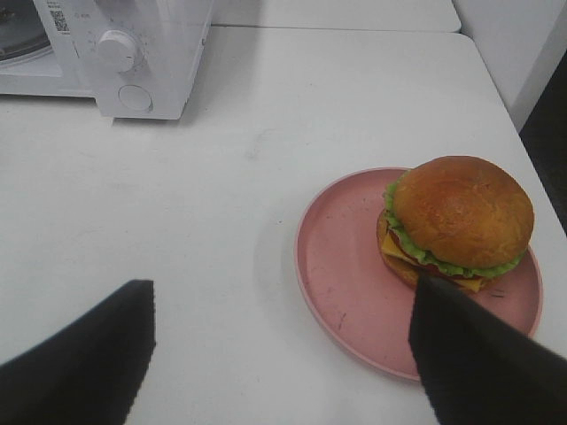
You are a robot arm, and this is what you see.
The pink plate at (345, 275) within 50 cm of the fingers' ends? Answer yes or no.

yes

Which direction, left or right, aligns the end effector with the burger at (456, 217)?

Right, no doubt.

How far does the hand have to reach forward to get level with the burger at (456, 217)?

18.9 cm along the approach axis.

